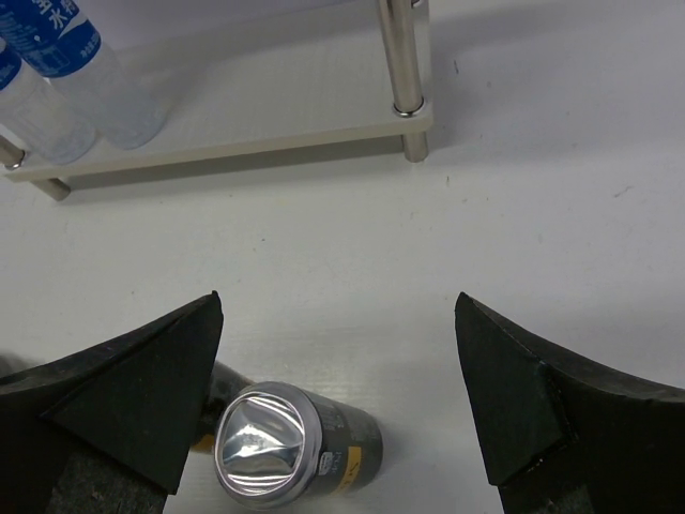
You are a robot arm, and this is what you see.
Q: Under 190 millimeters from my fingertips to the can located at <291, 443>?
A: Yes
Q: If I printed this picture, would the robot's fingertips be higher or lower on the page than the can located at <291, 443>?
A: Higher
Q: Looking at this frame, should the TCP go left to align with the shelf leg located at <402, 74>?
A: No
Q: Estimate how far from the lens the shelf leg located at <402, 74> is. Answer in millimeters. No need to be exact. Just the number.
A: 340
